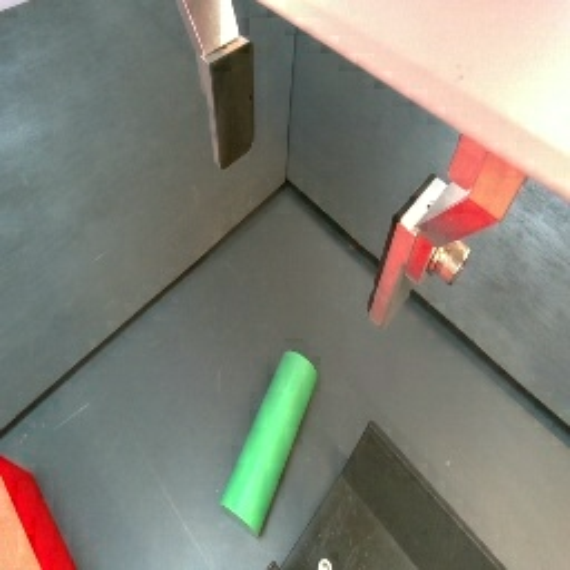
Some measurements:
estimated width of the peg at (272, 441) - 1.3 inches
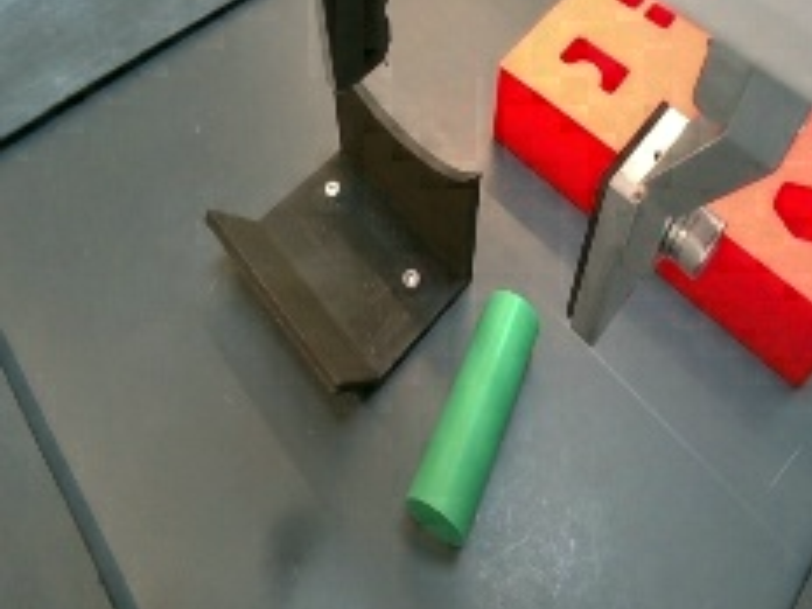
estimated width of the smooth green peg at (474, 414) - 1.3 inches
